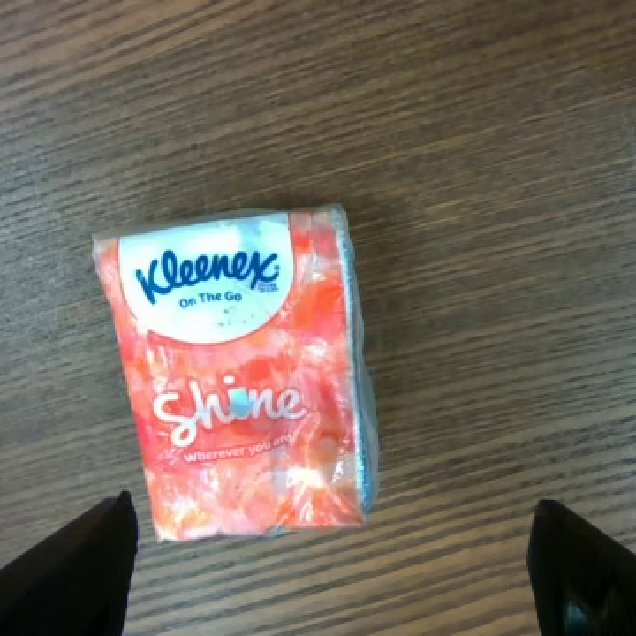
Tell me whether the jaws would still fall short of the orange Kleenex tissue pack near (242, 370) once pushed 0.08 m along their axis.
No
How should I move — left/right, up/down — so the gripper aims at the orange Kleenex tissue pack near (242, 370), in metres?
left by 0.019 / up by 0.009
